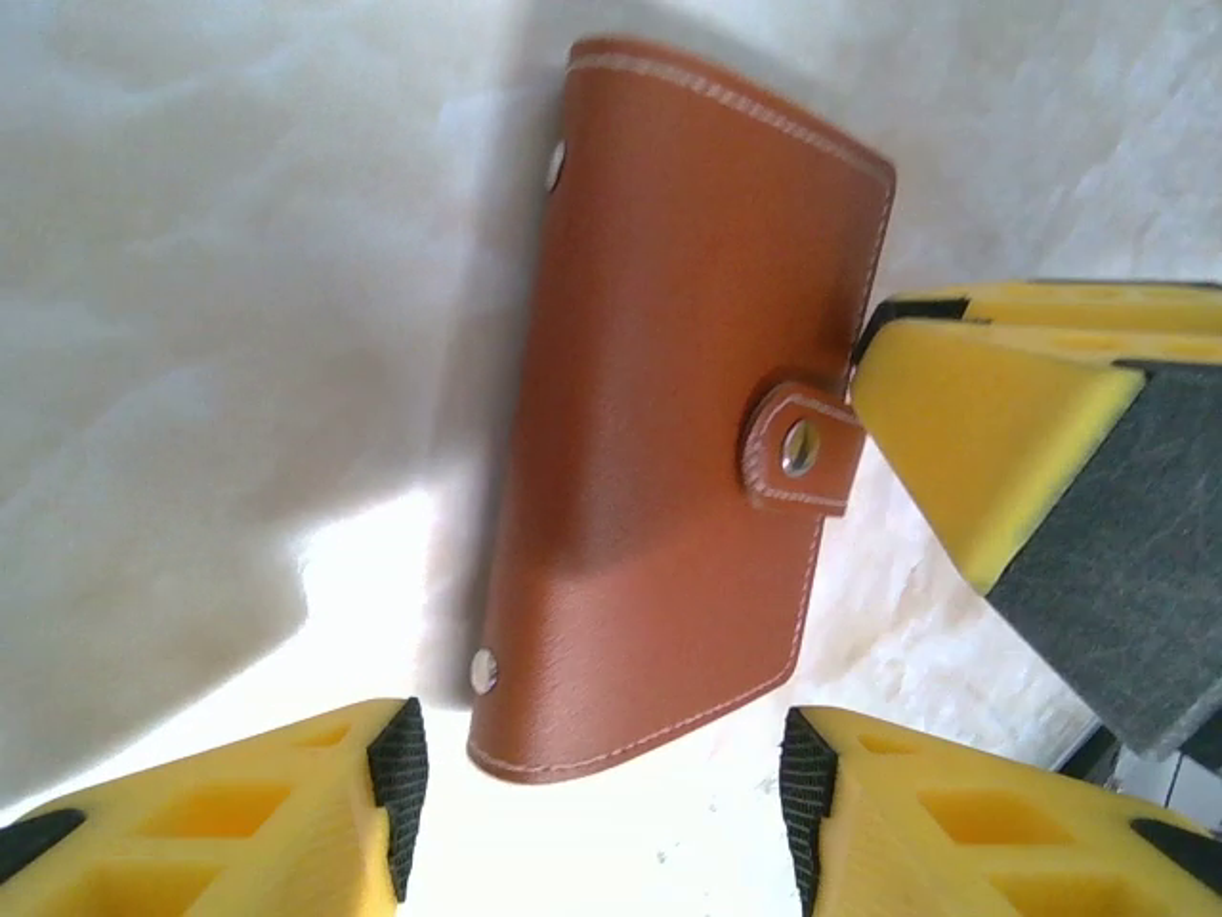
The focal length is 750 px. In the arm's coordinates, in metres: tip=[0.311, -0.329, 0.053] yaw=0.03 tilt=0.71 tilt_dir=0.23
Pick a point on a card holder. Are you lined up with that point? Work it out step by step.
Card holder: at (688, 383)
Spot straight below the gripper: (519, 671)
Gap right in the image: about 0.029 m
Gap up in the image: about 0.039 m
Image right, in the arm's axes = (cos(yaw), sin(yaw)) = (cos(0.03), sin(0.03)) = (1.000, 0.030)
Image up, in the arm's axes = (-sin(yaw), cos(yaw)) = (-0.030, 1.000)
Move = gap right * image right + gap up * image up = 0.029 * (1.000, 0.030) + 0.039 * (-0.030, 1.000) = (0.028, 0.040) m
New position = tip + move = (0.311, -0.329) + (0.028, 0.040) = (0.339, -0.289) m
Distance to move = sqrt(0.028^2 + 0.040^2) = 0.049 m
Lined up (within 0.02 m)? 0.049 >= 0.02, so no
